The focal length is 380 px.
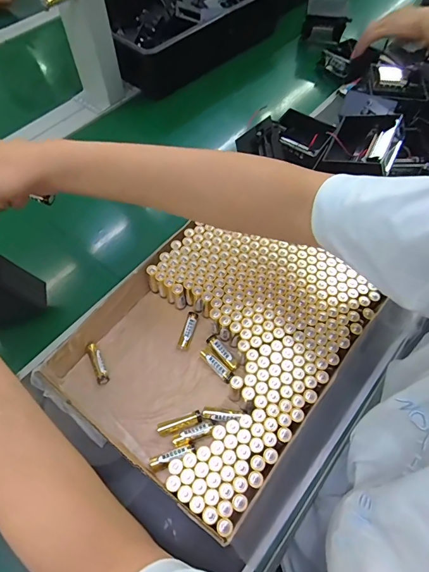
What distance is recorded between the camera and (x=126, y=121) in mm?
734

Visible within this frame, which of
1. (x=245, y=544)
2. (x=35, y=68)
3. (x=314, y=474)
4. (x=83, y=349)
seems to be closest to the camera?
(x=245, y=544)

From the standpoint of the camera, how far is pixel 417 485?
0.865 ft

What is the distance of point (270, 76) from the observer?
34.88 inches

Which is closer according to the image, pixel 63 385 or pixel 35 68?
pixel 63 385

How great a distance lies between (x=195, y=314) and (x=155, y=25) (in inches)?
27.83

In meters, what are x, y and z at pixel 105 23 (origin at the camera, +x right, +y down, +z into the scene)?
(-0.182, -0.439, 0.640)

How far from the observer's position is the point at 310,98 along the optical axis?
837 millimetres

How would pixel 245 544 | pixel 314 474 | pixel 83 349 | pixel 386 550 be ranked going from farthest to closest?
pixel 83 349 → pixel 314 474 → pixel 245 544 → pixel 386 550

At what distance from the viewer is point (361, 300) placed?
451 mm

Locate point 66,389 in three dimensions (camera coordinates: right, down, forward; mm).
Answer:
(-171, 119, 440)

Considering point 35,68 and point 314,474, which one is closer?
point 314,474

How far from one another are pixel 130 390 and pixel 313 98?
0.726 metres

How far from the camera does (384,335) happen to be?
1.482 feet

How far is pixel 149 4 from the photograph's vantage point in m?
0.874

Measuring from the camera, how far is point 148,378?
0.457m

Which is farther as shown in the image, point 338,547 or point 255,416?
point 255,416

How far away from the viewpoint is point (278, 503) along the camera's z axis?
0.397m

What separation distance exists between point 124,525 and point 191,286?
25.0 cm

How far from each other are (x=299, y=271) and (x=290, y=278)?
0.053 feet

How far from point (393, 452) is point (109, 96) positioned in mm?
730

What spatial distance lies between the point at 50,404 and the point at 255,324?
0.804ft

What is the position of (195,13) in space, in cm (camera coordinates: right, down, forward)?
(-4.2, -60.9, 85.7)
